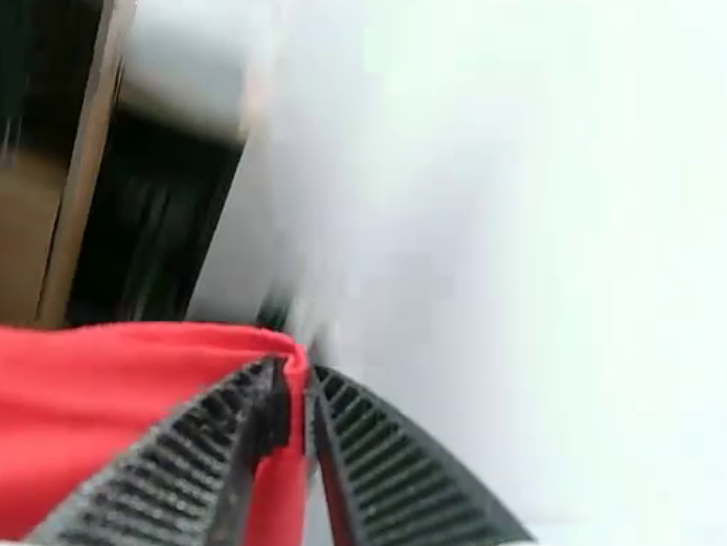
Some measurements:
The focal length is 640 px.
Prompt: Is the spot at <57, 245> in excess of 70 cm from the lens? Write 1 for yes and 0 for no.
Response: 1

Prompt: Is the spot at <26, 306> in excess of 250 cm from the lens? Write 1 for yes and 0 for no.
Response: 0

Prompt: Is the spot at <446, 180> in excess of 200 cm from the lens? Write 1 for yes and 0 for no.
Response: 0

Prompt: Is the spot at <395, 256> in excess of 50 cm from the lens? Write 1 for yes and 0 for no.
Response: 1

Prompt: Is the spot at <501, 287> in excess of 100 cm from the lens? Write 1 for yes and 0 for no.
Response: 0

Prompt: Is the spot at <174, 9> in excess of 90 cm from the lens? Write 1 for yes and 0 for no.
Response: 1

